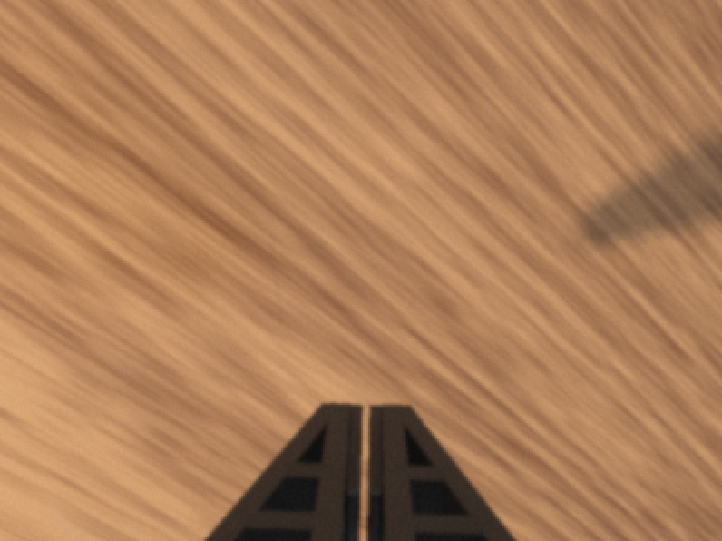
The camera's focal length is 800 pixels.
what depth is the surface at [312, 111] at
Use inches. 6.6 inches, roughly.
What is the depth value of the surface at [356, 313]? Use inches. Its depth is about 7.2 inches.
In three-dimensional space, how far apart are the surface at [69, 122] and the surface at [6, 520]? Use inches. Approximately 3.4 inches.
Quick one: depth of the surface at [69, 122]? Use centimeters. 15.3 centimeters from the camera.
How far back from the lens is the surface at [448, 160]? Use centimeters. 18.0 centimeters from the camera.
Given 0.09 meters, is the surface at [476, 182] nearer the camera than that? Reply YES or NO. NO
